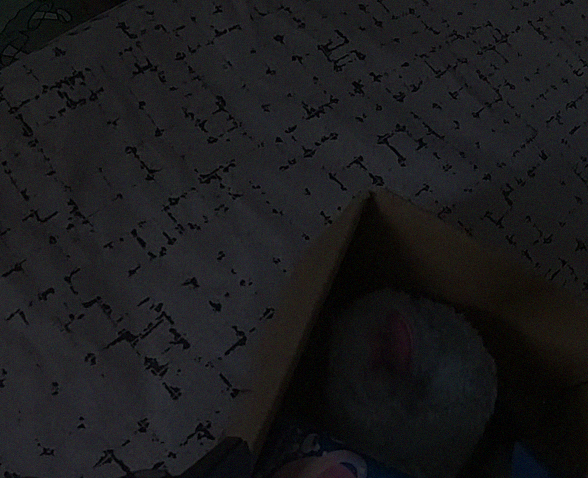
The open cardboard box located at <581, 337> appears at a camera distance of 231 millimeters.
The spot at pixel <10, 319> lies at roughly 250 millimeters from the camera.
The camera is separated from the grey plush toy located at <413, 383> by 217 millimeters.
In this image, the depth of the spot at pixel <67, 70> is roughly 307 millimeters.
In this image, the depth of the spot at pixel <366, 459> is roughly 178 millimeters.
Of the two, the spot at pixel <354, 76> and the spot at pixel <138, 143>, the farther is the spot at pixel <354, 76>.
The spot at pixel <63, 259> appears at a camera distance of 271 millimeters.
